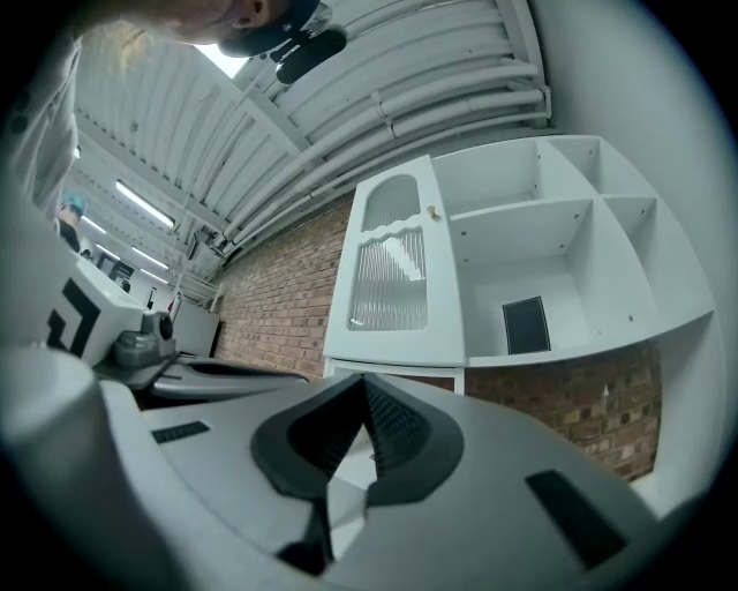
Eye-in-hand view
Not the pixel distance, the real one: how far is point (236, 212) from point (332, 161)?
a: 3.92m
b: 2.75m
c: 1.92m
d: 5.60m
-> c
Out of point (228, 298) and point (215, 260), which is closer in?
a: point (228, 298)
b: point (215, 260)
-> a
Hey, which is nearer the camera, point (285, 262) or point (501, 381)?
a: point (501, 381)
b: point (285, 262)
-> a
Give me the range from the camera to point (332, 161).
a: 4.42m
b: 8.90m
c: 1.09m
d: 2.20m
-> c
Based on this photo, what's the distance between point (215, 260) and point (501, 381)?
a: 17.80m
b: 4.04m
c: 8.48m
-> b
Point (360, 330) nearer to the lens than point (236, 212)?
a: No
b: Yes
-> b
